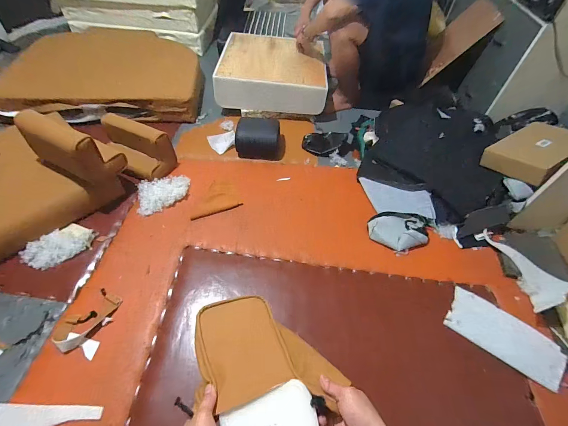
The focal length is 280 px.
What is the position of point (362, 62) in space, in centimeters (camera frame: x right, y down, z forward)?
(39.5, -75.5, 141.8)

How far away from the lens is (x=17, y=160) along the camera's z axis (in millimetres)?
999

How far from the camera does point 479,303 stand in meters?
0.853

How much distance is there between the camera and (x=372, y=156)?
119.6cm

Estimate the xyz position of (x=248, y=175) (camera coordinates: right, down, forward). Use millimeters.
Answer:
(-146, -156, 1164)

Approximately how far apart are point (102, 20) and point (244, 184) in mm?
1707

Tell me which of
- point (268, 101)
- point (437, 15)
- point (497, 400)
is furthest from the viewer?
point (437, 15)

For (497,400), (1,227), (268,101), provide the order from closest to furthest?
(497,400), (1,227), (268,101)

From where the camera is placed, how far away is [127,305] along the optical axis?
2.687ft

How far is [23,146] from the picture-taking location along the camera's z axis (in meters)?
1.010

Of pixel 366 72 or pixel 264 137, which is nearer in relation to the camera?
pixel 264 137

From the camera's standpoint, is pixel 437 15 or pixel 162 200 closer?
pixel 162 200

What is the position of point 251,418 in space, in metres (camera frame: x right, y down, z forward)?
(-0.051, 0.324, 0.446)

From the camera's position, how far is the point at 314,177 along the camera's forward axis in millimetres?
1184

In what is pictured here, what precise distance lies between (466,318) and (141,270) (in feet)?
3.236

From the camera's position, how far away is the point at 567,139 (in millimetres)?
939

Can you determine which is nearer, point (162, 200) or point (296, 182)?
point (162, 200)

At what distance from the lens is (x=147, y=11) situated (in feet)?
5.845

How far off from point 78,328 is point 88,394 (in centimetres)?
17.1

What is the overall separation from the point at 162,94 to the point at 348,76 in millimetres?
1245

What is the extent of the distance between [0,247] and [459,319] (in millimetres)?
1482

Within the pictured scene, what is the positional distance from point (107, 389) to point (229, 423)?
0.444m

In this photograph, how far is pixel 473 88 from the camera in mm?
1389
